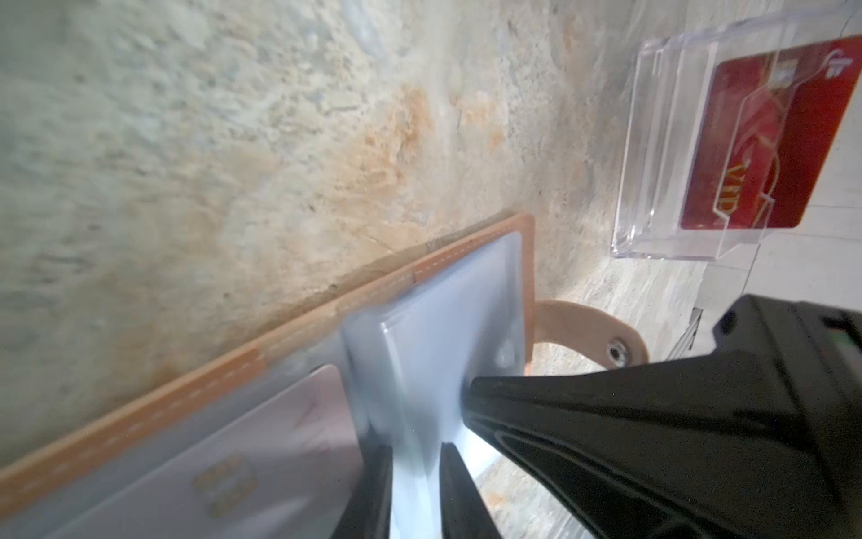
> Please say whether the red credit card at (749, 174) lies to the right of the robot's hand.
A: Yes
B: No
A
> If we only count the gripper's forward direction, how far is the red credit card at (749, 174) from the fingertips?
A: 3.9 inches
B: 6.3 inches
A
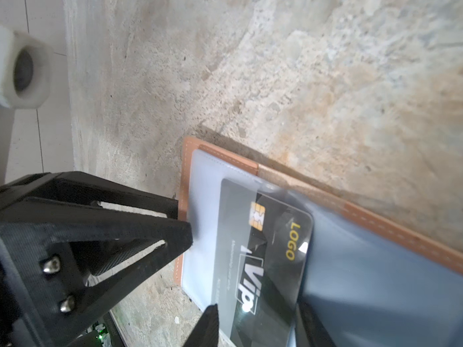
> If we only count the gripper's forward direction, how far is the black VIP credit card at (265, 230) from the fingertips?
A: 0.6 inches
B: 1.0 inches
B
